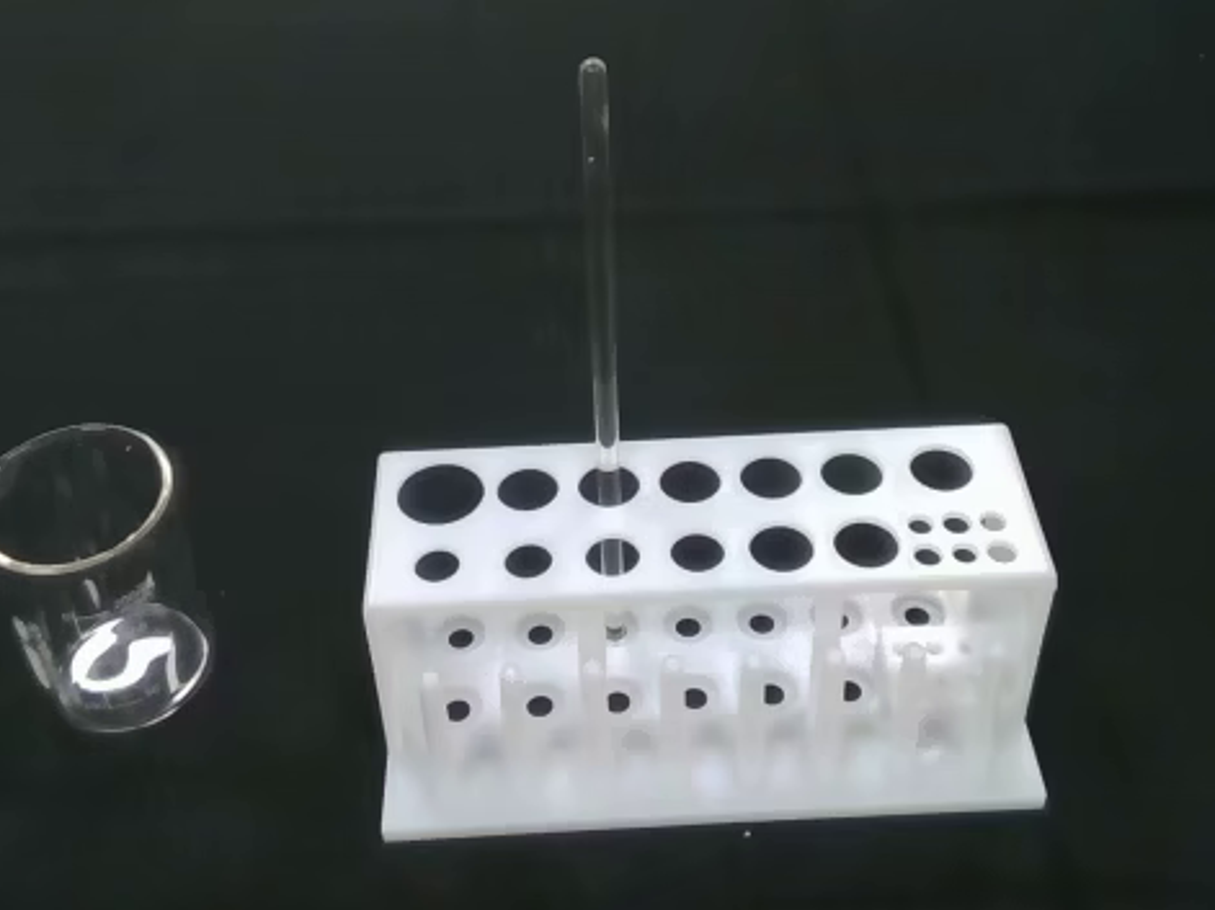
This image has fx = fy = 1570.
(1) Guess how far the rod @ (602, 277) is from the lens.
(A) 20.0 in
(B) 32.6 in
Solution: (A)
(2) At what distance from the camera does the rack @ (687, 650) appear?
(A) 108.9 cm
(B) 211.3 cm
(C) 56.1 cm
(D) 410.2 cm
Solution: (C)
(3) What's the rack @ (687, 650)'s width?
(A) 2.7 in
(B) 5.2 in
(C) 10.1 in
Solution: (B)
